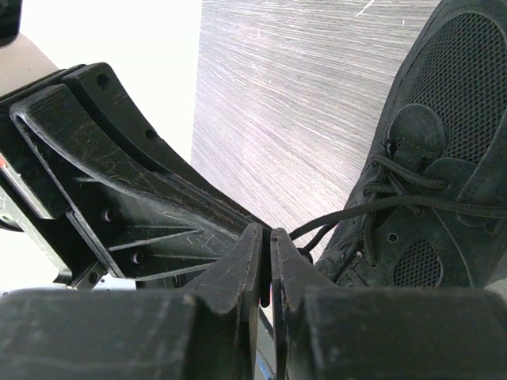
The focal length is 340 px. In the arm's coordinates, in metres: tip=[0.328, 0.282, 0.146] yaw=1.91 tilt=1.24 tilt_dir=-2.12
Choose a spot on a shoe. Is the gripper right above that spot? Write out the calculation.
Shoe: pixel (489, 152)
Going straight down, the gripper lands at: (352, 222)
Offset right in the picture ≈ 0.057 m
Offset up in the picture ≈ 0.033 m
Picture right, in the arm's axes = (cos(yaw), sin(yaw)) = (cos(1.91), sin(1.91)) = (-0.333, 0.943)
Picture up, in the arm's axes = (-sin(yaw), cos(yaw)) = (-0.943, -0.333)
Move = offset right · picture right + offset up · picture up = 0.057 · (-0.333, 0.943) + 0.033 · (-0.943, -0.333) = (-0.050, 0.043) m
Goal = tip + move = (0.328, 0.282) + (-0.050, 0.043) = (0.278, 0.325) m
Length of the move = √((-0.050)² + 0.043²) = 0.066 m
Lined up (within 0.02 m)? 0.066 ≥ 0.02, so no
